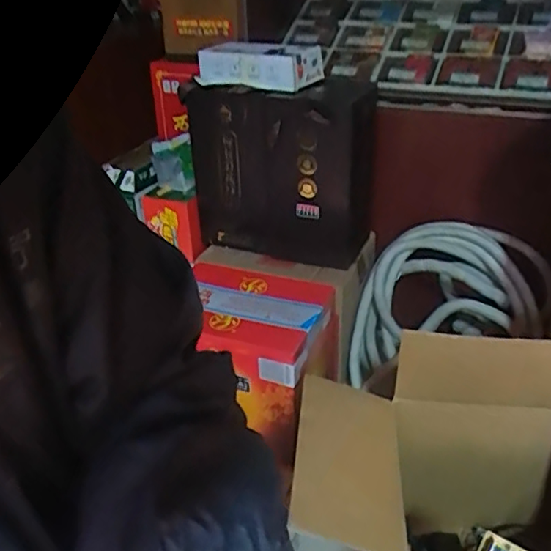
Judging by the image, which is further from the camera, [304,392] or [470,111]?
[470,111]

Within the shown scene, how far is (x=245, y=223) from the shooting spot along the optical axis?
1.25 metres

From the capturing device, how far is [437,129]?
1.17 meters

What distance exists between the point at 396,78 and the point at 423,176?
0.21m

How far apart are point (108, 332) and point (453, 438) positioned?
2.502ft

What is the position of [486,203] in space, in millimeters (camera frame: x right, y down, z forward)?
(433, -148, 1202)

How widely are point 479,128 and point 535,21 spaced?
0.727 feet

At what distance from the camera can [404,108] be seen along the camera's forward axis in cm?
118.5

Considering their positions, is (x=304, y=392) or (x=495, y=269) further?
(x=495, y=269)

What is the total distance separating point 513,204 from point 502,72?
0.835 feet

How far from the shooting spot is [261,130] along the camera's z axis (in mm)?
1139

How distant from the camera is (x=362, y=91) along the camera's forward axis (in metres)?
1.17

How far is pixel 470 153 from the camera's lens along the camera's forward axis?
45.53 inches

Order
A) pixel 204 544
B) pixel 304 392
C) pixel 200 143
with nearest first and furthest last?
pixel 204 544 < pixel 304 392 < pixel 200 143

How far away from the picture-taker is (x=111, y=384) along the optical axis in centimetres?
27.3

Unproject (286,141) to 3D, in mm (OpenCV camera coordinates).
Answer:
(22, -256, 1120)

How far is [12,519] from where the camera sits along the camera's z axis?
0.805 ft

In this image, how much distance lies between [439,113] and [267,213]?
0.39m

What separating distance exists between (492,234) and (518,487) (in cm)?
50.6

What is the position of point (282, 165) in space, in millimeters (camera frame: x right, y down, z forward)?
(14, -216, 1157)

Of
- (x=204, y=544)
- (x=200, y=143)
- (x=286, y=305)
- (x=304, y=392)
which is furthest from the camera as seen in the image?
(x=200, y=143)

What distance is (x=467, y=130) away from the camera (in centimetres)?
113.9

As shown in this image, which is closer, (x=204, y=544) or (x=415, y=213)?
(x=204, y=544)
